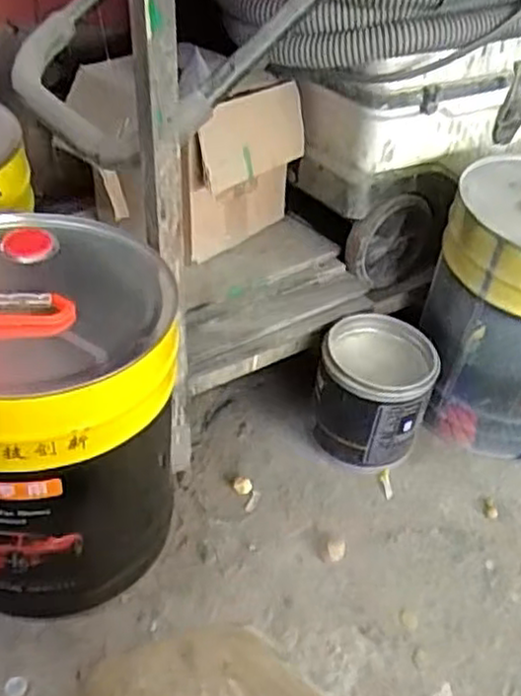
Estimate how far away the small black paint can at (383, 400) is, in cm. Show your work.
Endpoints: (375, 313), (375, 469)
True size ≈ 21.5 cm
Apparent size = 469 - 313 = 156 px
Focal length ≈ 720 px
Depth = focal length * true size / apparent size = 720 * 21.5 / 156 = 99.2 cm
